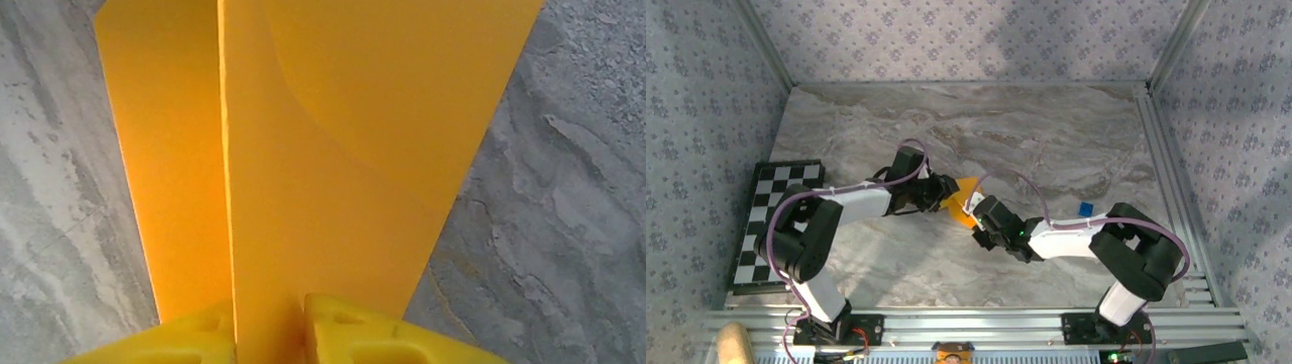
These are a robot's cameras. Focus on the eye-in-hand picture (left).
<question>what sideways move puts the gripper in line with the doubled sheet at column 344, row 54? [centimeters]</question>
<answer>right: 1.7</answer>
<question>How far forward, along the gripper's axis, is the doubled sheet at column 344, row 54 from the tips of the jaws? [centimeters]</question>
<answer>4.6</answer>
